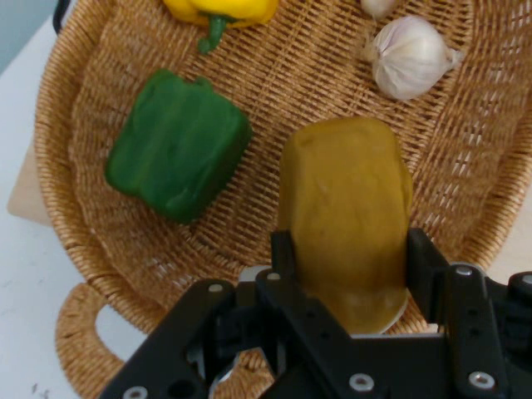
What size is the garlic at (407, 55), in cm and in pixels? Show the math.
True span ≈ 4.7 cm
Edge pixels: (383, 26), (433, 85)
Span in the image = √((433 − 383)² + (85 − 26)²) = 77 px
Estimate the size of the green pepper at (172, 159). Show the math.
True span ≈ 7.5 cm
Edge pixels: (148, 205), (211, 86)
Span in the image = √((211 − 148)² + (205 − 86)²) = 135 px
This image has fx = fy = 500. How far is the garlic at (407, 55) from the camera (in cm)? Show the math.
Depth = focal length × true span ÷ span in the image = 500 × 4.7 ÷ 77 = 30.5 cm
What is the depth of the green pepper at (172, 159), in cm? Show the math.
Depth = focal length × true span ÷ span in the image = 500 × 7.5 ÷ 135 = 27.8 cm
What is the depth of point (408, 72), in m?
0.298
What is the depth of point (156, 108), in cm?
27.9
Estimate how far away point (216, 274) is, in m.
0.321
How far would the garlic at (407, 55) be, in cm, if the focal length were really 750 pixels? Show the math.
Depth = focal length × true span ÷ span in the image = 750 × 4.7 ÷ 77 = 45.8 cm
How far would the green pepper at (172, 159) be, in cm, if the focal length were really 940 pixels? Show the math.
Depth = focal length × true span ÷ span in the image = 940 × 7.5 ÷ 135 = 52.2 cm
